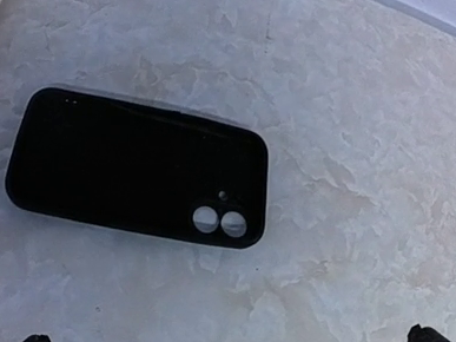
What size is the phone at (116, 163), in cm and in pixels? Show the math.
Physical size ≈ 15.4 cm
Edge pixels: (14, 143), (265, 192)
Size in the image = √((265 - 14)² + (192 - 143)²) = 256 px
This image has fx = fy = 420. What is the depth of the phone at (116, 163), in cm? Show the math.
Depth = focal length · physical size / size in the image = 420 · 15.4 / 256 = 25.3 cm
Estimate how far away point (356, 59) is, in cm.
34.1
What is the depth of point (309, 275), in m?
0.25
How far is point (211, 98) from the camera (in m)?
0.28
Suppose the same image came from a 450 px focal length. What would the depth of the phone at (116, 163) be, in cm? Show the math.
Depth = focal length · physical size / size in the image = 450 · 15.4 / 256 = 27.1 cm
